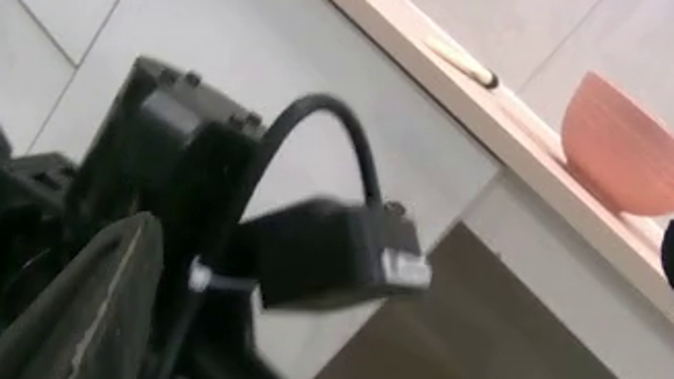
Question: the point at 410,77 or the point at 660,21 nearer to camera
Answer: the point at 410,77

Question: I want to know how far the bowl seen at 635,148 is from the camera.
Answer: 502 mm

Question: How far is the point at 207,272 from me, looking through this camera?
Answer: 183 mm

